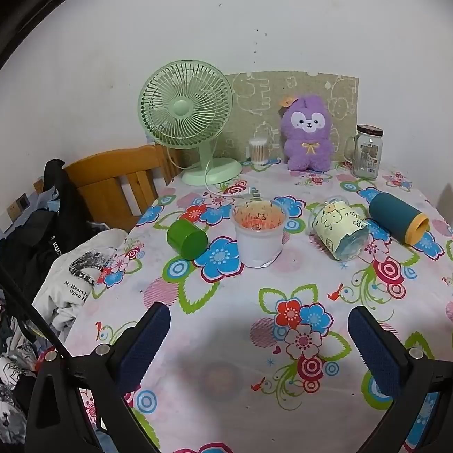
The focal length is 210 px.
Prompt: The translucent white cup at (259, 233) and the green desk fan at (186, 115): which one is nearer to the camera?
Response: translucent white cup

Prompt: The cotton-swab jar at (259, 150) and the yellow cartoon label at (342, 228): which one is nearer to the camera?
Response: yellow cartoon label

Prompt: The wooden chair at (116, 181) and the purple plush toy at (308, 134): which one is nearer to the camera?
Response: purple plush toy

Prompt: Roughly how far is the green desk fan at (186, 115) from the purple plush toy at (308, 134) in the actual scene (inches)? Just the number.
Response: 12.0

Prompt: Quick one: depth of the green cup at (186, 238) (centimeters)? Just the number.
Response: 29.7

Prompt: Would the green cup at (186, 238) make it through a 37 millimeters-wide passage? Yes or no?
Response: No.

